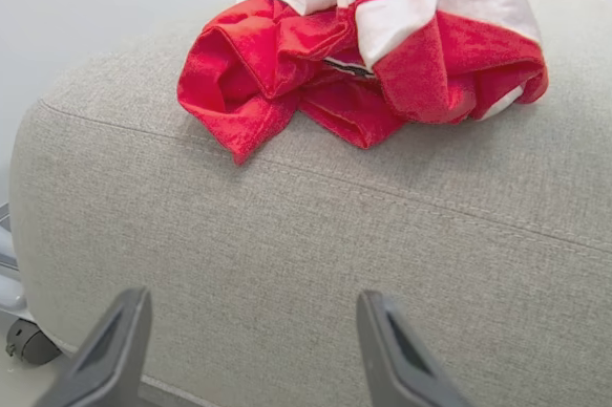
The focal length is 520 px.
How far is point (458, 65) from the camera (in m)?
0.252
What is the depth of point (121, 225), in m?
0.350
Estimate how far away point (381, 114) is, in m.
0.303
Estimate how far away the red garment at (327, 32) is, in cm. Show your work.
True span ≈ 17.5 cm
Opposite edges: (191, 50), (529, 7)
Span in pixels = √((529 - 191)² + (50 - 7)²) = 341 px
Depth = focal length · true span / span in pixels = 520 · 17.5 / 341 = 26.7 cm
